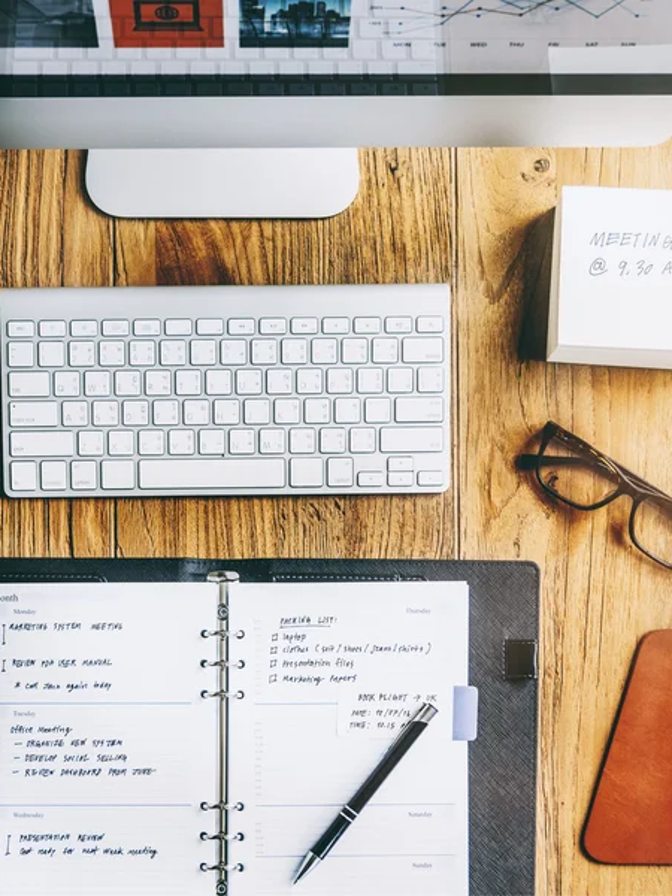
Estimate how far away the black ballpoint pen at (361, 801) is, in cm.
69.7
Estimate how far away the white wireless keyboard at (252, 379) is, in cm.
68.8
